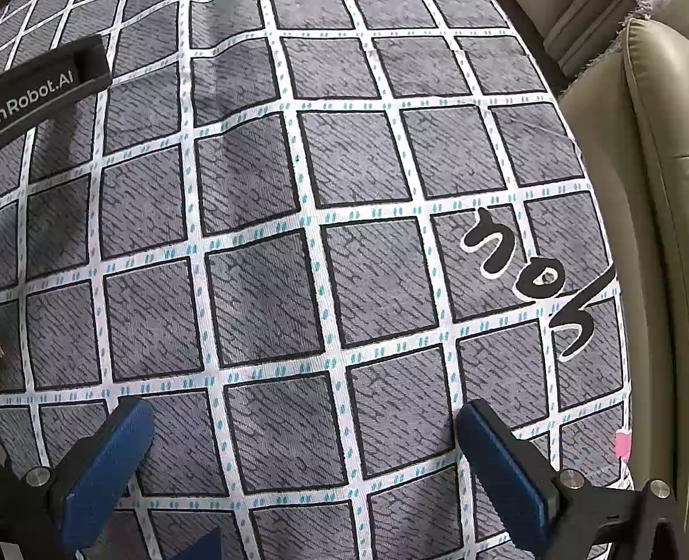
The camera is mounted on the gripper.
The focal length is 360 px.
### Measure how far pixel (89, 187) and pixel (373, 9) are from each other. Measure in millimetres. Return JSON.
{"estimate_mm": 164}

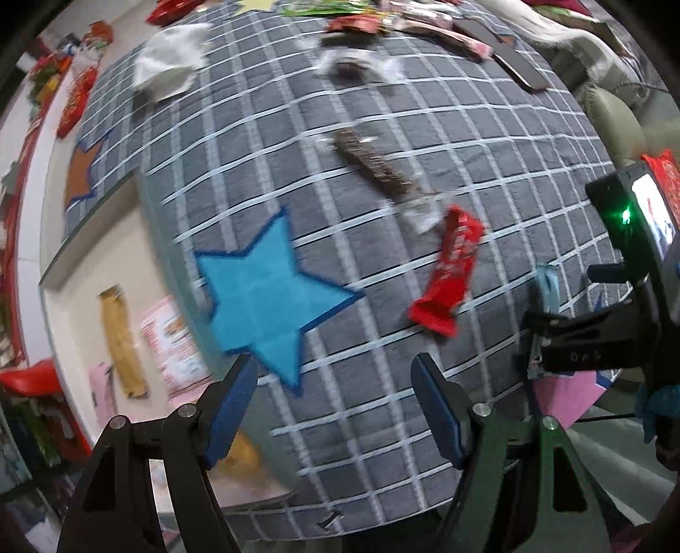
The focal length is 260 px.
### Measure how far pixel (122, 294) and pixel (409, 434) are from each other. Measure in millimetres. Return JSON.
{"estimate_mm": 278}

